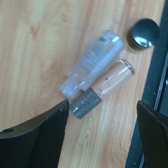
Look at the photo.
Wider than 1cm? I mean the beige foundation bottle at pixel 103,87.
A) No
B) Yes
B)
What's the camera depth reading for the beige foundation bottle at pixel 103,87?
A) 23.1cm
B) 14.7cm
A)
